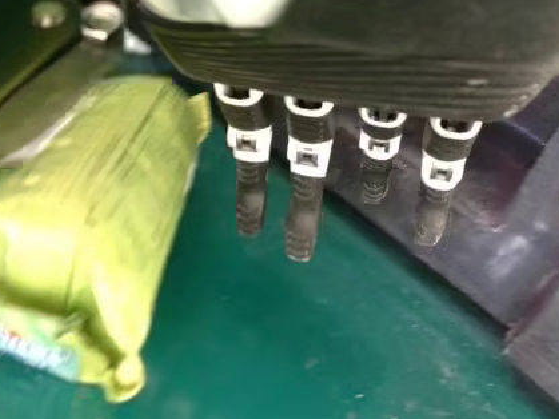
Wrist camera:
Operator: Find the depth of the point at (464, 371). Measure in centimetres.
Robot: I'd estimate 19.5 cm.
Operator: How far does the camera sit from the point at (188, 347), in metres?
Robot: Somewhere near 0.150 m.
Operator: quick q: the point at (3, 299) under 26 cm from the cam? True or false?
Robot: True
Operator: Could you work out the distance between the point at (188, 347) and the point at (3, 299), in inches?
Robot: It comes to 2.4 in.
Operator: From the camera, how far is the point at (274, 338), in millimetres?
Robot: It's 169 mm away.
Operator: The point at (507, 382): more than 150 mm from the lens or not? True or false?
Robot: True
